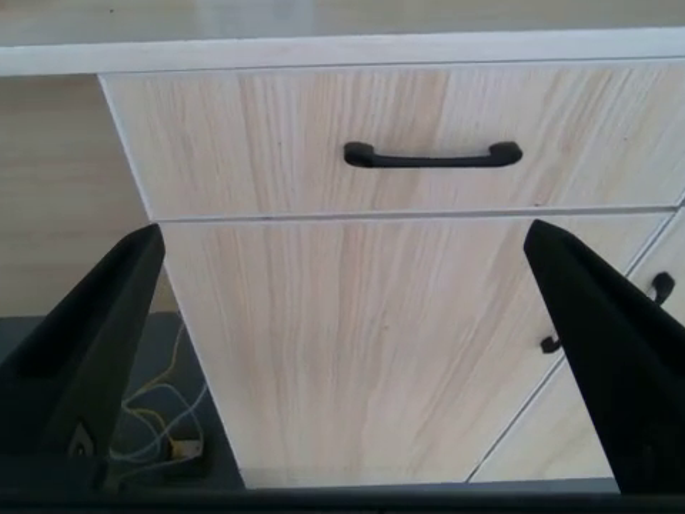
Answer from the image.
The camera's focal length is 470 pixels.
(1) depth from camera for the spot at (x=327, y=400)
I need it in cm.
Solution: roughly 69.3 centimetres
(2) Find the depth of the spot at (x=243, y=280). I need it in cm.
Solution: roughly 47.5 centimetres
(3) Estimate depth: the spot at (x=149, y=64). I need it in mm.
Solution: roughly 285 millimetres
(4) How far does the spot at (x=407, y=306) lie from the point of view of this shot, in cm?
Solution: roughly 54.3 centimetres
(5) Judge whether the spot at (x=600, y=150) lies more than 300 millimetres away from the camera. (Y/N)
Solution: Y
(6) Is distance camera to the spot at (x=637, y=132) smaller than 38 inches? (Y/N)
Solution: Y
